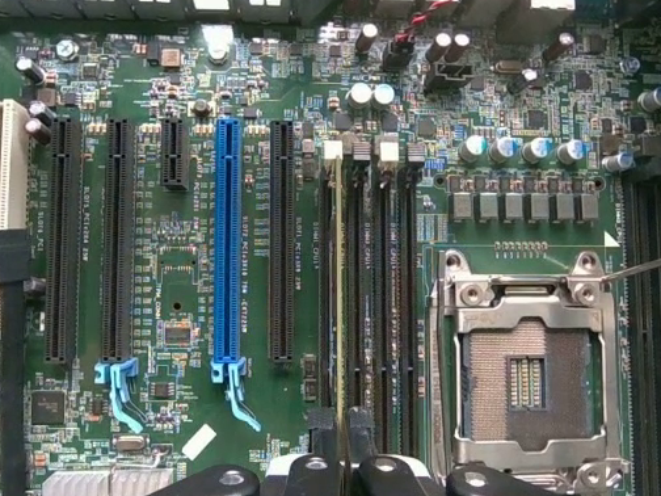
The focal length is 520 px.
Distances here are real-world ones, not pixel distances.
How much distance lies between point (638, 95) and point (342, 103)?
0.126 meters

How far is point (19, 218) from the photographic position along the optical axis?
0.183 metres

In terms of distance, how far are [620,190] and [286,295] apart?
0.474ft

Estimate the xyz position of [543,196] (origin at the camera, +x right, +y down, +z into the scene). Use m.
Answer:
(0.085, -0.021, 0.208)

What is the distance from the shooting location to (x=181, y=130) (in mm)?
192

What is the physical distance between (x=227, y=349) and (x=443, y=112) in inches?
5.00

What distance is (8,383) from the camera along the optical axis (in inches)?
7.00

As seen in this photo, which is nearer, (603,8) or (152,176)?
(152,176)

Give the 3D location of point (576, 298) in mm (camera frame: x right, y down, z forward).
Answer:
(97, 20, 207)

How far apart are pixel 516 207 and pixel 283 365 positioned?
11.0 cm

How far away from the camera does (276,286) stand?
0.645 feet

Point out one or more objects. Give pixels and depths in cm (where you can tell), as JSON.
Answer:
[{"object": "socket", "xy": [531, 370], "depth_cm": 20.6}, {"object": "green motherboard", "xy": [192, 298], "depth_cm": 19.6}, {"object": "ram", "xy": [337, 298]}]

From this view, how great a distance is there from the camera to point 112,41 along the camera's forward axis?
0.198 meters

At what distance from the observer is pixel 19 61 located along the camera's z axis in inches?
7.18

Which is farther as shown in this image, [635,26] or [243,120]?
[635,26]

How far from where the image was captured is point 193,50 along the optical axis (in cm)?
20.1

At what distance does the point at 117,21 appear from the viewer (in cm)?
19.9
